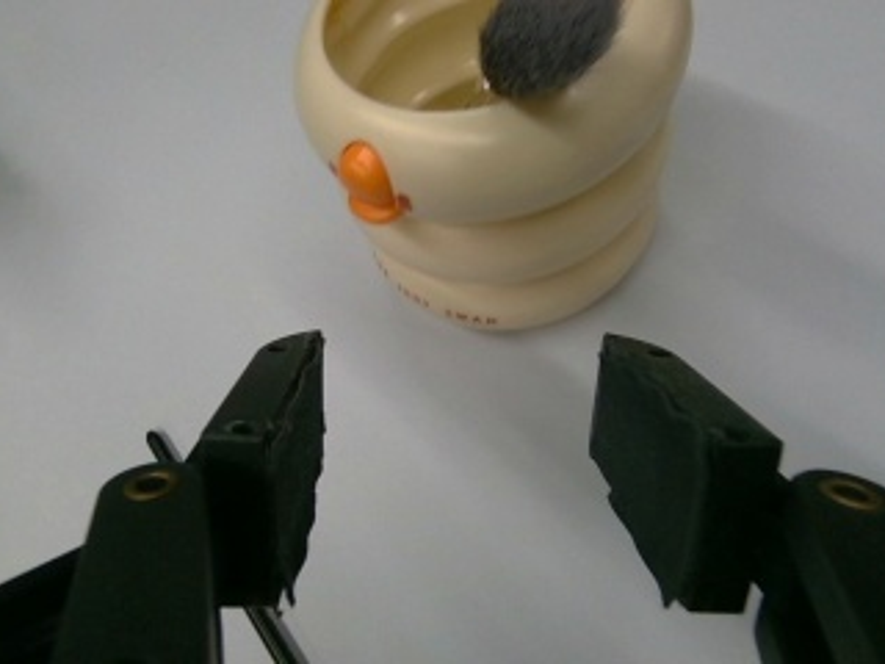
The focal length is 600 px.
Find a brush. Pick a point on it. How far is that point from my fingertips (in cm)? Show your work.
Where the fingertips would meet: pixel (447, 367), depth ≈ 11.2 cm
Brush: pixel (546, 37), depth ≈ 10.7 cm
Ahead = object depth - fingertip depth = 10.7 - 11.2 = -0.5 cm
Right of the fingertips ≈ 1.7 cm
Down from the fingertips ≈ -5.9 cm
Straight-line distance = sqrt(ahead^2 + right^2 + down^2) = sqrt((-0.5)^2 + 1.7^2 + (-5.9)^2) = 6.2 cm
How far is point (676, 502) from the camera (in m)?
0.076
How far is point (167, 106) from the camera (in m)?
0.320
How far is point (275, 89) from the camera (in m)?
0.301
